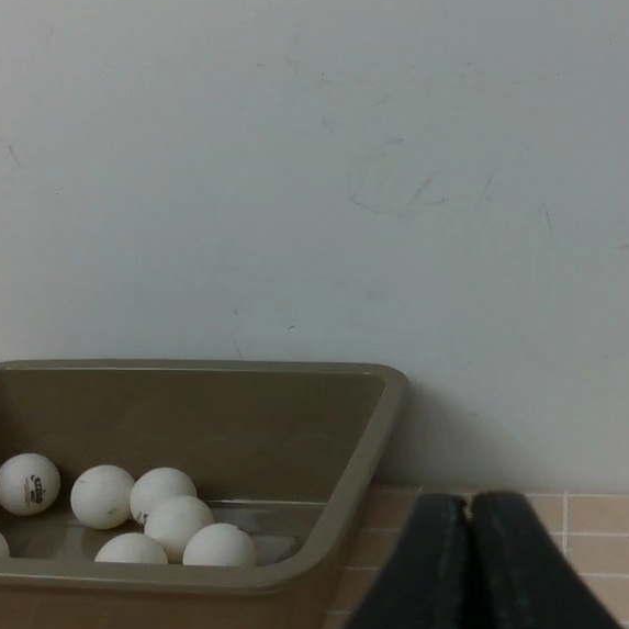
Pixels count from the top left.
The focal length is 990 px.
Sweeping sideways from the photo's centre, which direction gets you to the table tennis ball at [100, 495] before you hit the edge, left or right? Answer: Left
Drag the table tennis ball horizontally toward the nearest side edge of the frame. Which of its sides is at the back, right or left? Answer: Right
